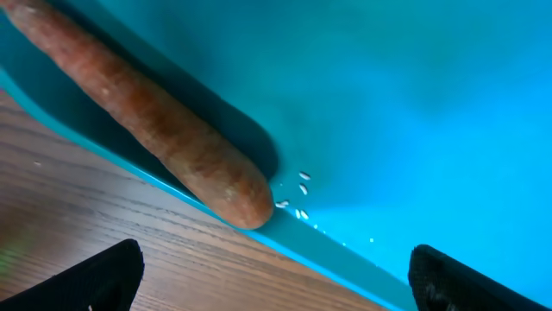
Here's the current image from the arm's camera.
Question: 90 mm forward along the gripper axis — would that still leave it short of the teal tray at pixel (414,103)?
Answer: No

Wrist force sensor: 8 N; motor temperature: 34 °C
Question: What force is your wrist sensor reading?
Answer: 8 N

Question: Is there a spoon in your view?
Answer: No, there isn't.

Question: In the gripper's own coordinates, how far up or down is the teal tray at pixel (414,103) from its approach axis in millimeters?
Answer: 38 mm up

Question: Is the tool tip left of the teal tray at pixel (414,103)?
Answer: Yes

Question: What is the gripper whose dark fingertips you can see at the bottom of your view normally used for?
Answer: It is used for grasping and holding objects.

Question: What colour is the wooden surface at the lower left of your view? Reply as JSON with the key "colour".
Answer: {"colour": "brown"}

